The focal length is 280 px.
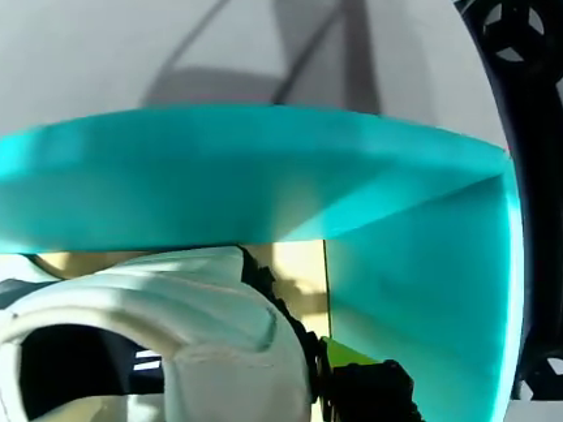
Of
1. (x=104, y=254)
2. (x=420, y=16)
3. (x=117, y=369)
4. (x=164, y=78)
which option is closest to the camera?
(x=117, y=369)

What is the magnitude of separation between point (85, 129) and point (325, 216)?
87 millimetres

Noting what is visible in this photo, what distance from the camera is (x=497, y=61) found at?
1.358 metres

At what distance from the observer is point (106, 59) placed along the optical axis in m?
0.167

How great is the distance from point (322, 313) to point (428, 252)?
0.354ft

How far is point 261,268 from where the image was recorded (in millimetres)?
158

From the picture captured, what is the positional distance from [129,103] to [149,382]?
7.13 inches

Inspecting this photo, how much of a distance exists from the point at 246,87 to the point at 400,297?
0.172 m

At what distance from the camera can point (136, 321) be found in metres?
0.072

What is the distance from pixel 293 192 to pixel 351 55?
0.692 feet

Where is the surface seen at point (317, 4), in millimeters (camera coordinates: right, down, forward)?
(30, -210, 219)

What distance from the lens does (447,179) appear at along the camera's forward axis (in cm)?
6.2

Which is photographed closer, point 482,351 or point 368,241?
point 482,351

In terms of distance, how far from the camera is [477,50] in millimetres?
287

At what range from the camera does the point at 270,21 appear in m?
0.204

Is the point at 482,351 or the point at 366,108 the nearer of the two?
the point at 482,351

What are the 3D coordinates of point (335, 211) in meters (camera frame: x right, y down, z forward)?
(0.019, 0.000, 0.096)

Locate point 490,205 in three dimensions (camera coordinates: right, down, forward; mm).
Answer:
(59, -3, 62)

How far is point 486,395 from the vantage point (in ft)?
0.175

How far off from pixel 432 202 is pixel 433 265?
0.073 feet

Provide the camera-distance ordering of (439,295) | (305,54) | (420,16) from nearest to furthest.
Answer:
(439,295) < (305,54) < (420,16)

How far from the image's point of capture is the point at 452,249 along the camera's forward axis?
0.251 feet
